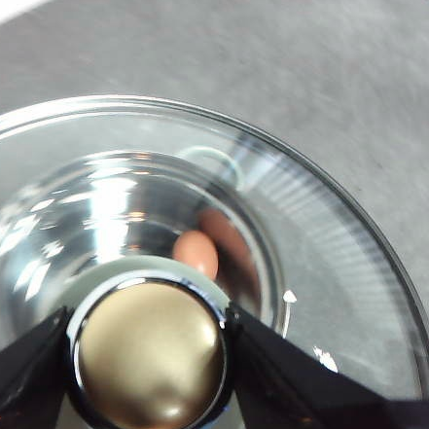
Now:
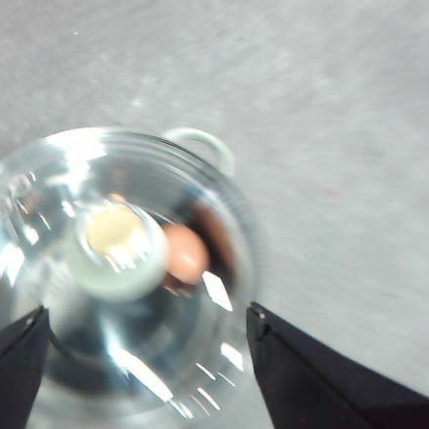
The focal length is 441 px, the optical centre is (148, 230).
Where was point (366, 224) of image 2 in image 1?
hidden
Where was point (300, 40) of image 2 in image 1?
[296, 58]
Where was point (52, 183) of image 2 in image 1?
[70, 203]
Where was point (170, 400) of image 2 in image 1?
hidden
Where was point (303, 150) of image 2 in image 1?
hidden
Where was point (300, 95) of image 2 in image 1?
[300, 111]
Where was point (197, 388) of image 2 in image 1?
hidden
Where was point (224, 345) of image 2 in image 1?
hidden
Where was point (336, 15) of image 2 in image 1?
[329, 33]
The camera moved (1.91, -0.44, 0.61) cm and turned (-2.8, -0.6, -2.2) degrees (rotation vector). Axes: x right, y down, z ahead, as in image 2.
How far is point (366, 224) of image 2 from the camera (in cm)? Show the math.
In image 1: hidden, so can't triangulate
Depth by eye ≈ 52.1 cm
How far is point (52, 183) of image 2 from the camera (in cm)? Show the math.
In image 1: (70, 203)
Lens distortion: small
With the camera's turn undone = (70, 203) rotated by (2.8, 0.6, 2.2) degrees = (76, 178)
Disparity in x = 76 - 52 = 24 px
Pixels from centre = 76 - 148 = -72 px
Depth = (focal length · move right - pixels from centre · move ahead) / disparity = (441 · 1.91 - (-72) · 0.61) / 24 = (842.31 - (-43.92)) / 24 = 886.23 / 24 = 36.9 cm
